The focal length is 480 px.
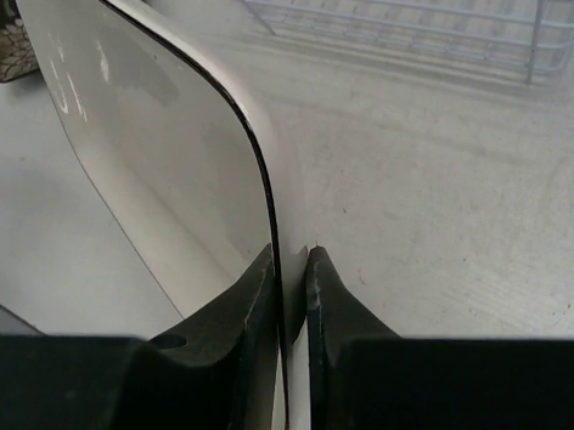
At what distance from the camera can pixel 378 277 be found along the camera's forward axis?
1.139 ft

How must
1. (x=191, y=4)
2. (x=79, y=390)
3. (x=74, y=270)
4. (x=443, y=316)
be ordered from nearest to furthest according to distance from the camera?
1. (x=79, y=390)
2. (x=443, y=316)
3. (x=74, y=270)
4. (x=191, y=4)

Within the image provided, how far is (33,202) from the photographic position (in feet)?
1.640

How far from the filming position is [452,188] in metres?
0.346

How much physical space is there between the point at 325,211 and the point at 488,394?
347mm

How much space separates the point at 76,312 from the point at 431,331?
0.310m

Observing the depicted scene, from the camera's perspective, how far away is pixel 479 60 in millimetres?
367

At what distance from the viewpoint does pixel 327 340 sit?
0.078 metres

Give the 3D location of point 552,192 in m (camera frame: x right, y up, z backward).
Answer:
(0.185, 0.016, -0.319)

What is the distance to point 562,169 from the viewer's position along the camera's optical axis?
321 mm

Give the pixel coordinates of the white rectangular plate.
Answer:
(133,137)

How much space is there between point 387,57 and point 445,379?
15.78 inches

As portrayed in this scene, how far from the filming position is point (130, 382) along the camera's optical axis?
37 millimetres

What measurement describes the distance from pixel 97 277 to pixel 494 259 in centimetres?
33.7

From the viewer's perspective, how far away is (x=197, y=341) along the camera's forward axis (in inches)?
3.02

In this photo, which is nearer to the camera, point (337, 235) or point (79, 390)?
point (79, 390)

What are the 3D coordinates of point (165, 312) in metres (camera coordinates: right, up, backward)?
(-0.100, -0.081, -0.404)
